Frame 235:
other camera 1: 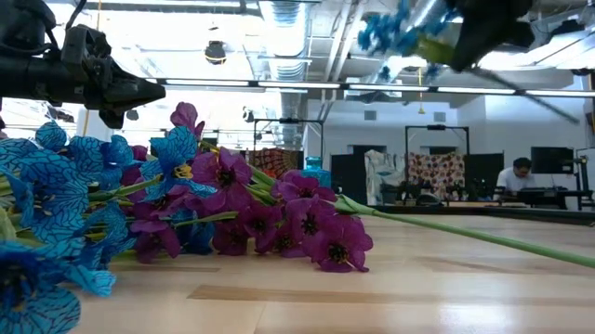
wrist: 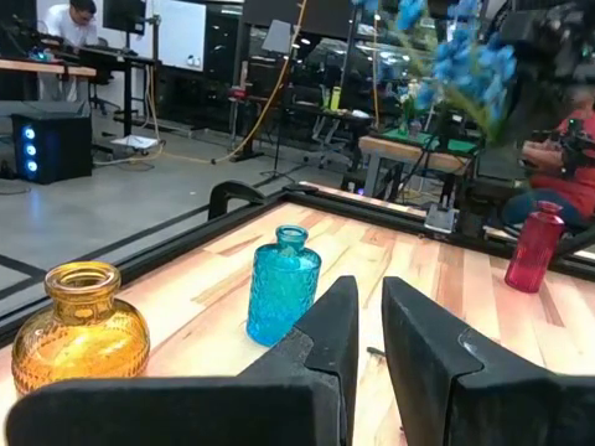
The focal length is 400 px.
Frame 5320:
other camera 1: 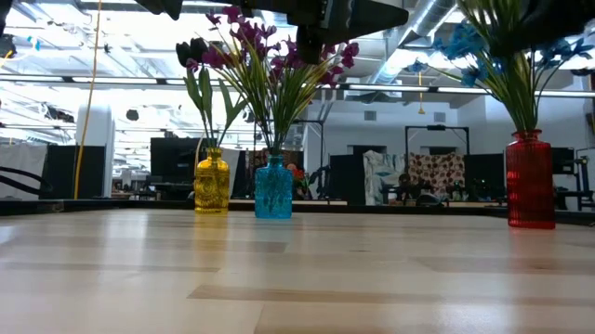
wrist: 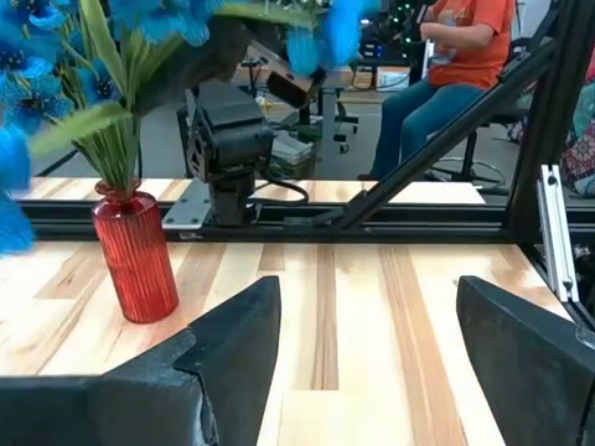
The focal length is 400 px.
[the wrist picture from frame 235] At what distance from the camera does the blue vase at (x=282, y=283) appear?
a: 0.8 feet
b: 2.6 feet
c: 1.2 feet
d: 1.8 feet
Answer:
c
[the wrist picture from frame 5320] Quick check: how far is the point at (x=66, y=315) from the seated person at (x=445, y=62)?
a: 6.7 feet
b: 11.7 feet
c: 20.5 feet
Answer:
a
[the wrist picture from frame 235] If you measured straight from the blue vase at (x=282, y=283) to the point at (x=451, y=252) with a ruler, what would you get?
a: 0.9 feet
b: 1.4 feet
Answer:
b
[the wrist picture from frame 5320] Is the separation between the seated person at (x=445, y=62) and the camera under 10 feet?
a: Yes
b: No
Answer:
a
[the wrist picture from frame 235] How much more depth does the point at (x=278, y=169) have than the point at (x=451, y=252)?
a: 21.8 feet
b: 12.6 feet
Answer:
b
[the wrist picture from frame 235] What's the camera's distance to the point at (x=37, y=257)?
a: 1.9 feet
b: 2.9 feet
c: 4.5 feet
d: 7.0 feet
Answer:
d
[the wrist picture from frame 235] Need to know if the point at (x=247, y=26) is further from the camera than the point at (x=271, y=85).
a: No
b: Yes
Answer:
b
